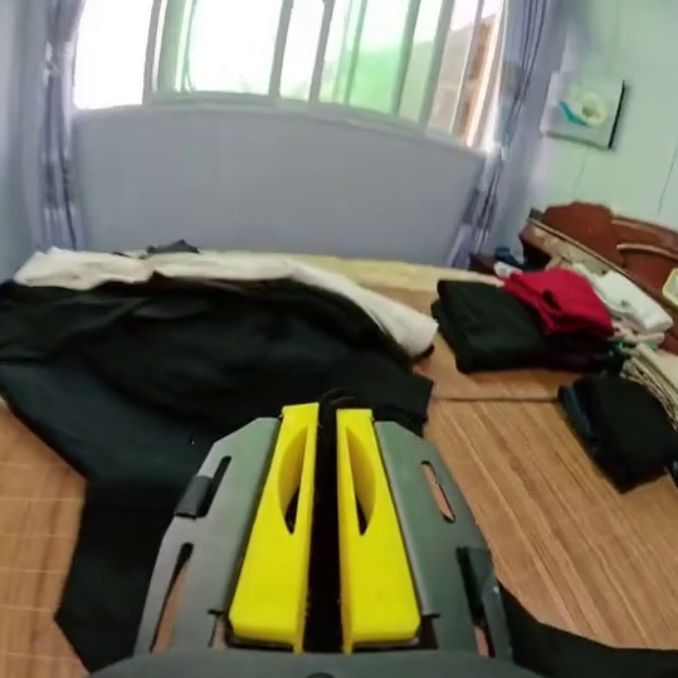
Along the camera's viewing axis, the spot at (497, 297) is 1.32 meters out.
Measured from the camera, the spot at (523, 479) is 0.71 meters away.
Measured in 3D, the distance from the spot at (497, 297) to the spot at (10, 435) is 1.55 meters.
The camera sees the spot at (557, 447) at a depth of 0.83 meters.
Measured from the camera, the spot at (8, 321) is 0.69 meters away.
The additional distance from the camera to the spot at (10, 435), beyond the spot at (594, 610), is 0.08 meters.
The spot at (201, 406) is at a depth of 0.62 meters.
